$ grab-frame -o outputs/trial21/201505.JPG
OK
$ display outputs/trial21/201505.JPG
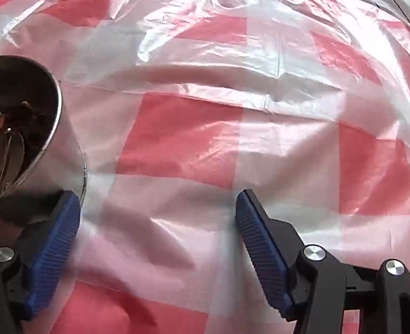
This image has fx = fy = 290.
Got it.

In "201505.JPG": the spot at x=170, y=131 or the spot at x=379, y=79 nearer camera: the spot at x=170, y=131
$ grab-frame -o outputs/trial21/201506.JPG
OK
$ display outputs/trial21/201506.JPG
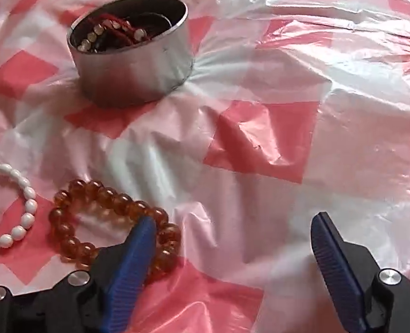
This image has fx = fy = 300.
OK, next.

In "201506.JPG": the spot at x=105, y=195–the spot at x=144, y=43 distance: 9.7 cm
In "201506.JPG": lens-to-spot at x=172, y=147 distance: 16.8 cm
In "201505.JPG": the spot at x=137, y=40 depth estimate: 17.9 cm
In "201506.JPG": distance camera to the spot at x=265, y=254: 12.5 cm
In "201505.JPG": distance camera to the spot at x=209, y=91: 16.2 cm
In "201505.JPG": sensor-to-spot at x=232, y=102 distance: 15.9 cm
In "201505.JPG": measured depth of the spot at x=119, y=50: 17.2 cm
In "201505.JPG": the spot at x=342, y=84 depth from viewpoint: 17.8 cm
